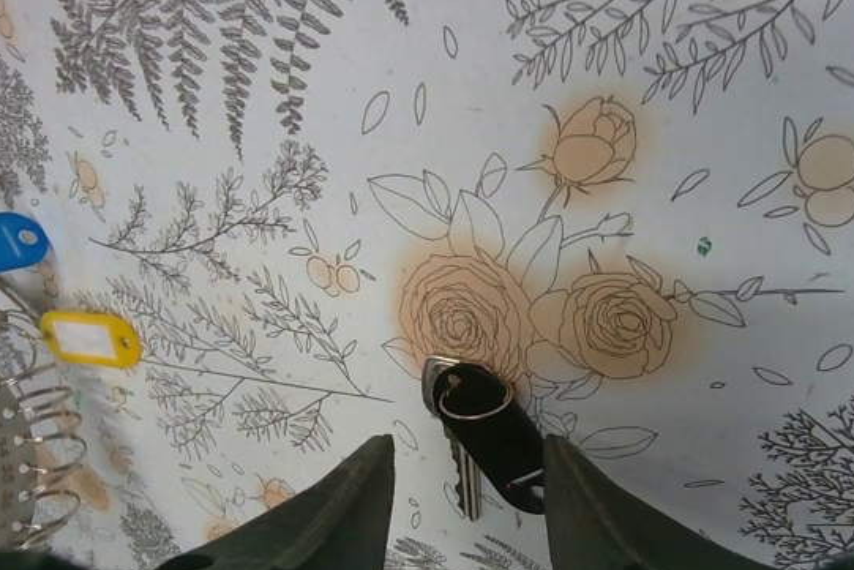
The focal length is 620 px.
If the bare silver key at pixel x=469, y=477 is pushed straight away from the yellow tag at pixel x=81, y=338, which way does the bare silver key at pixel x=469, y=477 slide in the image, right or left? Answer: right
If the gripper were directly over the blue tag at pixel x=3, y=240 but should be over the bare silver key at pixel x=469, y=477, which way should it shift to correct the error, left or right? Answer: right
